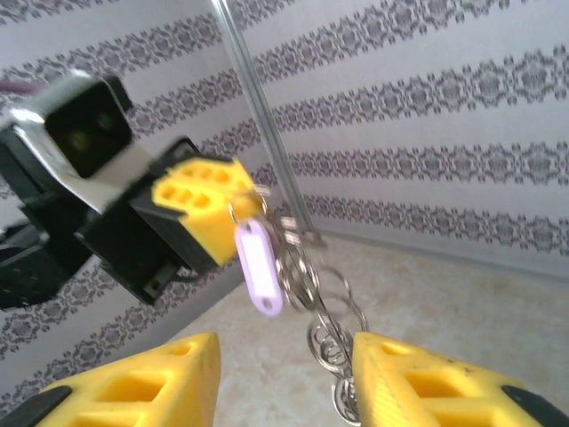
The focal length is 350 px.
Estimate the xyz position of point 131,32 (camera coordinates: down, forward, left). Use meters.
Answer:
(-0.400, 0.750, 0.333)

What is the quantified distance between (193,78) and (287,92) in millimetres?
232

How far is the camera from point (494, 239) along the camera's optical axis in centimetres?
66.7

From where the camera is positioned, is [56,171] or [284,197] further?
[284,197]

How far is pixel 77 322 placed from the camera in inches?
29.59

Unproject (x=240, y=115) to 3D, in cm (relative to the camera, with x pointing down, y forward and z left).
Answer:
(-27.4, 93.9, 11.9)

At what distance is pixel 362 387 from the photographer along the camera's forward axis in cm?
8.3

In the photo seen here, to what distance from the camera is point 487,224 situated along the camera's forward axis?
662 millimetres

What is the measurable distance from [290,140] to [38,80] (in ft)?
1.89

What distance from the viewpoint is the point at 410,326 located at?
615mm

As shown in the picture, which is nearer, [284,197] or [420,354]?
[420,354]

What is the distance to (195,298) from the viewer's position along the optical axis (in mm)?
920

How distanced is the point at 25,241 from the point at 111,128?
159 mm

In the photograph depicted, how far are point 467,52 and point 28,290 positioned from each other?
637mm

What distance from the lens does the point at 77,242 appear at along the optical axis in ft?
0.93

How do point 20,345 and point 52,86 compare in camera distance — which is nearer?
point 52,86

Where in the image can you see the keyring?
[307, 280]

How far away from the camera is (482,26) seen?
0.51 m
